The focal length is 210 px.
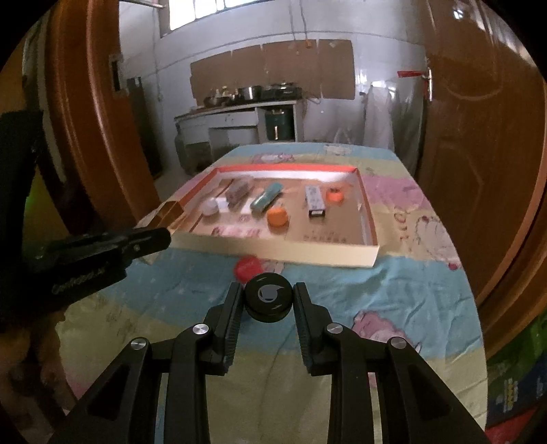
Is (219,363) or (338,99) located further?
(338,99)

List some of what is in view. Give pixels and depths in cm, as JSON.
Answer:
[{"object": "black cap", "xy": [268, 301], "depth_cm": 11.5}]

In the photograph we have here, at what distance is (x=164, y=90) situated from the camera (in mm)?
2030

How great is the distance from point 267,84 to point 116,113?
2.04 meters

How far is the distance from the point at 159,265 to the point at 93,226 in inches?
6.63

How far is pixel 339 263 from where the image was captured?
22.6cm

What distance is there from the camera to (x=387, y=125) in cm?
113.2

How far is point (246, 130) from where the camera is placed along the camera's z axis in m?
1.92

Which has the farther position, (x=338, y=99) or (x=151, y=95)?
(x=151, y=95)

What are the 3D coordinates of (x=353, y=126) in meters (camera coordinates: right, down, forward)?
(0.843, -1.074, 1.794)

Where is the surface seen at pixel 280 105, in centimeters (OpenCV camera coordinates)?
(9.8, -109.7, 155.5)

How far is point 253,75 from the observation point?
175.1cm

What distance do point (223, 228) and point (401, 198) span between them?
320mm

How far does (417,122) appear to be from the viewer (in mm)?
1002

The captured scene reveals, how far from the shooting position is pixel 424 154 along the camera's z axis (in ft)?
2.82

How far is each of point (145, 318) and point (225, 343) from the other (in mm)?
188

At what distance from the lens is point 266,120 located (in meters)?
1.67

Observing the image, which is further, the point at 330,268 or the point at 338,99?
the point at 338,99
